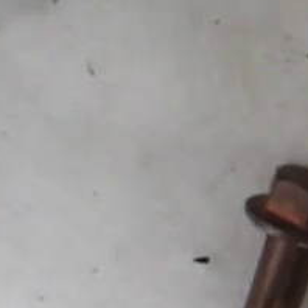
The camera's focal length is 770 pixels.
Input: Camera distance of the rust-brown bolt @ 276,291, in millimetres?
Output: Roughly 131mm from the viewpoint.
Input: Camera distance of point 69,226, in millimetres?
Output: Roughly 153mm from the viewpoint.
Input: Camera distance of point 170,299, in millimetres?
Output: Roughly 148mm from the viewpoint.
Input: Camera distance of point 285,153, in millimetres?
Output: Roughly 137mm from the viewpoint.
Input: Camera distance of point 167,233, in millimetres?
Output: Roughly 146mm from the viewpoint.
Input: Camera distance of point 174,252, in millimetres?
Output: Roughly 146mm from the viewpoint.
